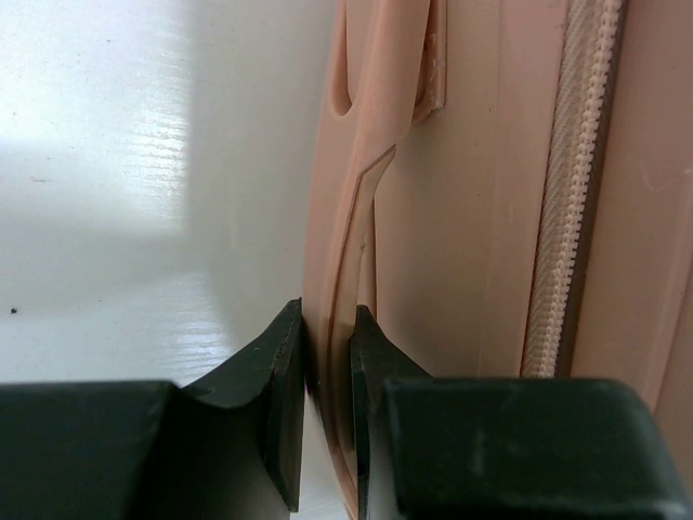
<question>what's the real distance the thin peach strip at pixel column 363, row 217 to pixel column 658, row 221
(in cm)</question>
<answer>roughly 5.8 cm</answer>
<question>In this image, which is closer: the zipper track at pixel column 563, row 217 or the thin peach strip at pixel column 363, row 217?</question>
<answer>the zipper track</answer>
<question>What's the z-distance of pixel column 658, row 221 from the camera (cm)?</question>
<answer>roughly 6.8 cm</answer>
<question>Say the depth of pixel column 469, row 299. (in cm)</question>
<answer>roughly 9.9 cm</answer>
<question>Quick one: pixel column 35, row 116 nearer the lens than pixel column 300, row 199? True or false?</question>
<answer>true</answer>
